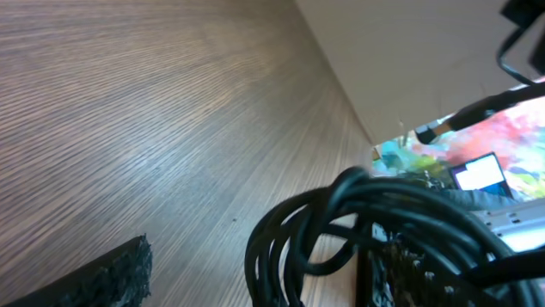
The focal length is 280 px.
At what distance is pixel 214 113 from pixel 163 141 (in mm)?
84

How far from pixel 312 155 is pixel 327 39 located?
0.49 m

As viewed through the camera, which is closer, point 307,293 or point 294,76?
point 307,293

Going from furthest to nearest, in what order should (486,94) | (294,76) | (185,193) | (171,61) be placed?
(486,94) > (294,76) > (171,61) > (185,193)

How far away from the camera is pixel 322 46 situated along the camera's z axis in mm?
842

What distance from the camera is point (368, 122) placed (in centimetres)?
90.6

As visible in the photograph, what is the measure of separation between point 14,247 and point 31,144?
57 millimetres

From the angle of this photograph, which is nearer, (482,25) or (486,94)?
(482,25)

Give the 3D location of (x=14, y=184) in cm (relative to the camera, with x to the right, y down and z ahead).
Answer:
(-13.8, 1.6, 14.7)

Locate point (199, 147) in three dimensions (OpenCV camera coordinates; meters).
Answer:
(-0.071, -0.006, 0.270)

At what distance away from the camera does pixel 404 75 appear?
0.81 meters

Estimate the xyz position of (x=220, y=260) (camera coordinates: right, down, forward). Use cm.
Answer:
(-4.5, 9.3, 24.0)

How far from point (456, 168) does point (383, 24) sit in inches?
69.30

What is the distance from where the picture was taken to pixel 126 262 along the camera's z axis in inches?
3.10

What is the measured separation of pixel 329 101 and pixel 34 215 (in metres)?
0.64

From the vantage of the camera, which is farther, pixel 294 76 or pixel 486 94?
pixel 486 94

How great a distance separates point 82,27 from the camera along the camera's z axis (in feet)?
0.71

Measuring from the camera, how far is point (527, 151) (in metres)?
2.01

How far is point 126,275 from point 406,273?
0.08m

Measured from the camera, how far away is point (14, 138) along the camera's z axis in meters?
0.15

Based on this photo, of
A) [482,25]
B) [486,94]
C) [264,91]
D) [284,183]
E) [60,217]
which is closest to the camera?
[60,217]

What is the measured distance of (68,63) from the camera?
0.642 ft

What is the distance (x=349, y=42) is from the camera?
0.81 meters
